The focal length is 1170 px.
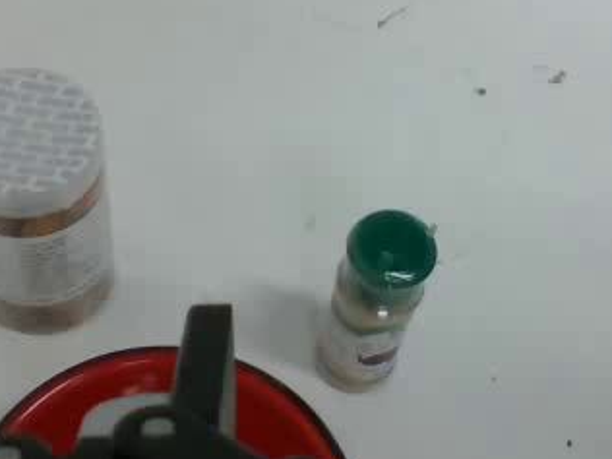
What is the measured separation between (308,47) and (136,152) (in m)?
0.119

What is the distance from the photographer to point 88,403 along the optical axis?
1.568ft

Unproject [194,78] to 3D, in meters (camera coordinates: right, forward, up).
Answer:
(-0.060, 0.631, 0.082)

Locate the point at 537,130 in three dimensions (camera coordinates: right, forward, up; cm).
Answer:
(12.6, 63.6, 5.4)

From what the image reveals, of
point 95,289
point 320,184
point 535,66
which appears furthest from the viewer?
point 535,66

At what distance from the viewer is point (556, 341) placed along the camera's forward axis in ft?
1.865

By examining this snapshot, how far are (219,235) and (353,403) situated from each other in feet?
0.356

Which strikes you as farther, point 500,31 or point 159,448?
point 500,31

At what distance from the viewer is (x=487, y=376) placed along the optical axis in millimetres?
555

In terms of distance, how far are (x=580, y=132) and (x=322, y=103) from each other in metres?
0.141

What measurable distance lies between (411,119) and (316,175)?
6.6cm

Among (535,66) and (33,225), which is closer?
(33,225)

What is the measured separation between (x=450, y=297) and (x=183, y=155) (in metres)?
0.155

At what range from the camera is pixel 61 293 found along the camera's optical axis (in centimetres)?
51.4

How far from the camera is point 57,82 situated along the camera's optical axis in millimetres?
472

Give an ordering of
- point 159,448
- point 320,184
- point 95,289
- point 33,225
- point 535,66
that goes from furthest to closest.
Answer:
point 535,66 > point 320,184 > point 95,289 > point 33,225 > point 159,448

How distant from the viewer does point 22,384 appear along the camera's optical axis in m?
0.528

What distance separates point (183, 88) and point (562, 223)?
0.697 feet

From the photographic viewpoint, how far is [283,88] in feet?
2.078

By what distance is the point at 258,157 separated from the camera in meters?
0.608

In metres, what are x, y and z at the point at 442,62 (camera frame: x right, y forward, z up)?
(0.076, 0.654, 0.094)

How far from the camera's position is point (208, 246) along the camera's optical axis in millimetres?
577

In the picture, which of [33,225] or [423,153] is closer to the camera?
[33,225]
